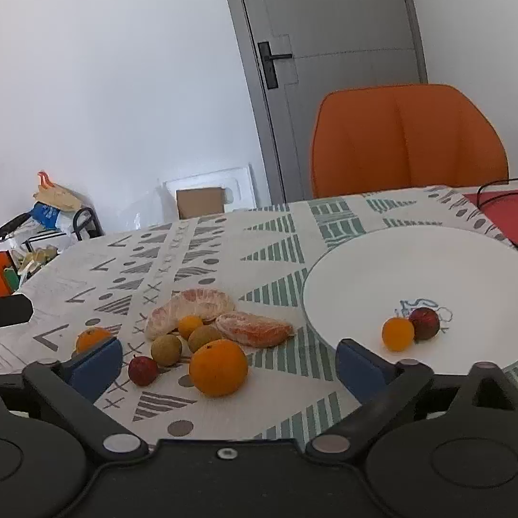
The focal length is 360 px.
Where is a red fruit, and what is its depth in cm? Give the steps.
Position in the image: (143, 370)
Opposite edges: (131, 359), (153, 381)
Span in pixels = sqrt((153 - 131)**2 + (381 - 359)**2) = 31 px
Actual span ~ 2.5 cm
Distance = focal length * actual span / span in pixels = 360 * 2.5 / 31 = 29.0 cm
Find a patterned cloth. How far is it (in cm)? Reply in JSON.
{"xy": [264, 413], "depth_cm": 22.3}
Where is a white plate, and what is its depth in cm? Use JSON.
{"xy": [494, 274], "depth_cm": 24.8}
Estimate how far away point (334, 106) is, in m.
0.716
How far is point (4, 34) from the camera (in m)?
1.501
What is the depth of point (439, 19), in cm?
104.0
